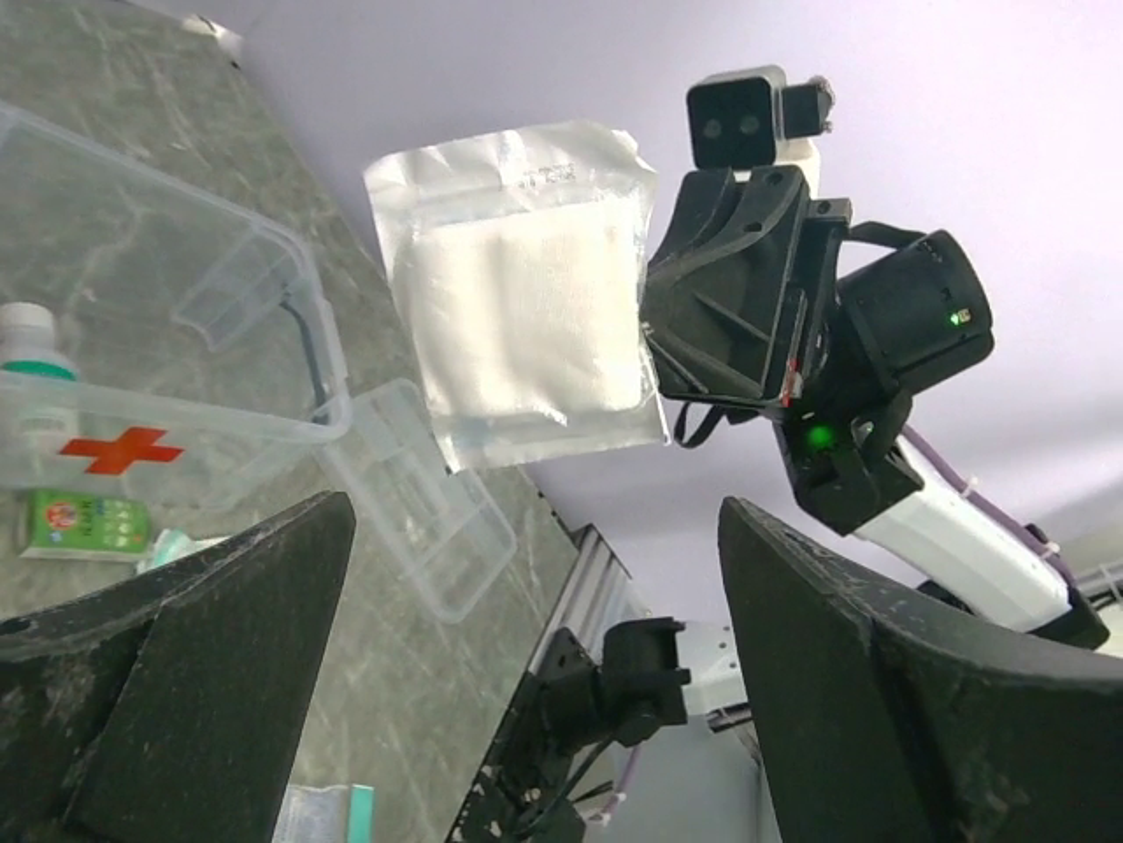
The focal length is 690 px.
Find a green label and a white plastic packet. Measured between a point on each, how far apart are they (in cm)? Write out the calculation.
Green label: at (72, 522), depth ≈ 36.5 cm
White plastic packet: at (513, 232), depth ≈ 20.7 cm
Difference across the image ≈ 27.1 cm
Depth difference = 36.5 − 20.7 = 15.8 cm
Total distance = √(difference across the image² + depth difference²) = √(27.1² + 15.8²) = 31.4 cm
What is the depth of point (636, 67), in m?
0.69
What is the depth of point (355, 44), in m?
0.75
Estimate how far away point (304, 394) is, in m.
0.47
